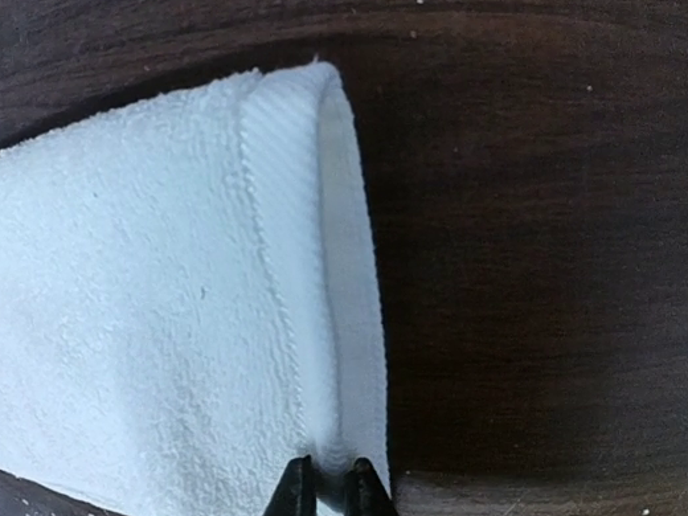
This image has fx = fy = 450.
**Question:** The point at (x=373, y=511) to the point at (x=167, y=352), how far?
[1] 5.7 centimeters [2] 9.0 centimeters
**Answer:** 1

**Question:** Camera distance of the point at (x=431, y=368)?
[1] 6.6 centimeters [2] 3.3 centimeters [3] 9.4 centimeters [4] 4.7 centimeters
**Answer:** 3

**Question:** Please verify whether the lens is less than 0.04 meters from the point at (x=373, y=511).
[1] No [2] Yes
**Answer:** 1

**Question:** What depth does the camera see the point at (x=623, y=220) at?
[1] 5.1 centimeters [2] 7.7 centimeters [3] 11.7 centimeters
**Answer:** 2

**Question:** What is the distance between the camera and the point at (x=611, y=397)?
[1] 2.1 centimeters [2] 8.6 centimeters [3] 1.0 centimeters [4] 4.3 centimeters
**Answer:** 2

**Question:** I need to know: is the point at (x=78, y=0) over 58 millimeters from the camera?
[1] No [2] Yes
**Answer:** 2

